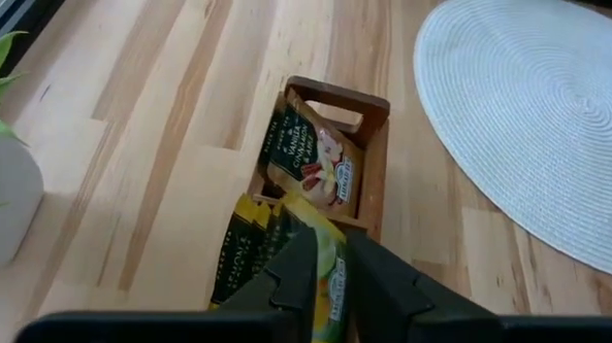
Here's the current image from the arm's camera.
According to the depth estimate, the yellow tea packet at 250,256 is 15.9 centimeters from the camera.
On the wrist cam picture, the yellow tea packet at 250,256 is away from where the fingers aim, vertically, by 2.9 centimeters down.
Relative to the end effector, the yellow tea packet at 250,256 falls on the left.
